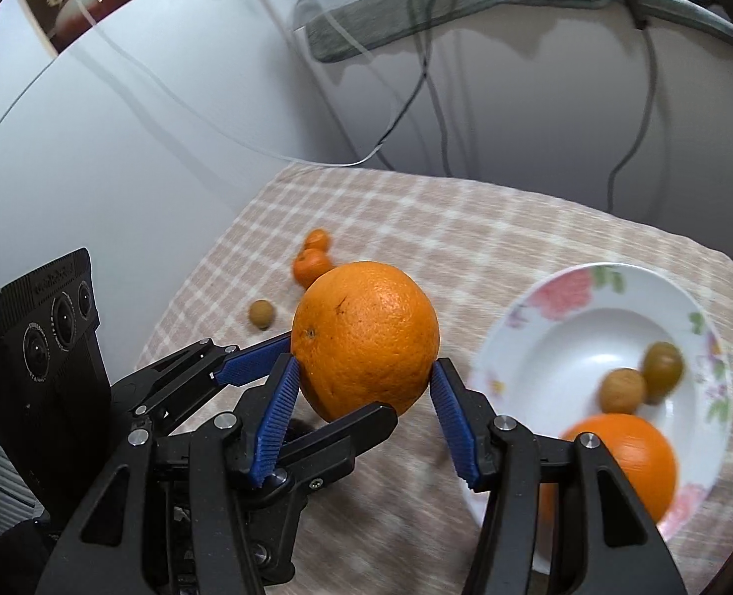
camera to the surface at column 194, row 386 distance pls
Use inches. roughly 5.3 inches
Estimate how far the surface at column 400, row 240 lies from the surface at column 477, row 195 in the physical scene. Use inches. roughly 3.4 inches
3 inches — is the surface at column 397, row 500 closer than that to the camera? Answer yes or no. no
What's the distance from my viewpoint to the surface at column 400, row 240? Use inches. roughly 10.5 inches
